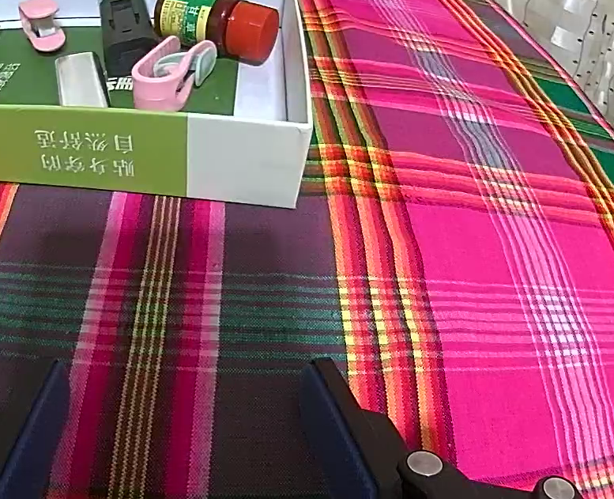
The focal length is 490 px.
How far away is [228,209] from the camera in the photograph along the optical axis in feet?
0.536

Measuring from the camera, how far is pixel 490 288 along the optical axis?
6.47 inches

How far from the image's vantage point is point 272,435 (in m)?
0.118

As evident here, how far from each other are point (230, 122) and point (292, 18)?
104 millimetres

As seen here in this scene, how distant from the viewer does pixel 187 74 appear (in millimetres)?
191

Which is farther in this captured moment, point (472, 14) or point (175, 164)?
point (472, 14)

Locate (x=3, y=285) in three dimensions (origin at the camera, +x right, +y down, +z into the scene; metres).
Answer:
(-0.091, 0.011, 0.126)

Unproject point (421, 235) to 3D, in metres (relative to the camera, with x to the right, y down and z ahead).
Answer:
(0.042, -0.005, 0.173)

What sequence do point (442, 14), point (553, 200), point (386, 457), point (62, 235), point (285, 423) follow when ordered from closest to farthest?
1. point (386, 457)
2. point (285, 423)
3. point (62, 235)
4. point (553, 200)
5. point (442, 14)

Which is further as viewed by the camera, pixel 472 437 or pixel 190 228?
pixel 190 228

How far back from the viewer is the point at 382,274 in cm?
15.8

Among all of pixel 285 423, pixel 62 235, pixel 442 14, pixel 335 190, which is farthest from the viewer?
pixel 442 14

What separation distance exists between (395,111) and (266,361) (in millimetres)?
142

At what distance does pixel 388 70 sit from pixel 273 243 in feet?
0.459

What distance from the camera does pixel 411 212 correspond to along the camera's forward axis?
18.0cm

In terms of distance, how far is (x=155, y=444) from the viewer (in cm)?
10.9

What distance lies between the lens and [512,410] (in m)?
0.136

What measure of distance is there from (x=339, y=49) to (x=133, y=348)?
0.201m

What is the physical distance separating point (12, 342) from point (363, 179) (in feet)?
0.446

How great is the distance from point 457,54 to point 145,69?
20.4 cm

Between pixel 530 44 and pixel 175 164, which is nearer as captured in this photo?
pixel 175 164

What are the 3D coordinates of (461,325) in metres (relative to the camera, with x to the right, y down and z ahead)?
(0.051, 0.024, 0.152)

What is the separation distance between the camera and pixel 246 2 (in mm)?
207
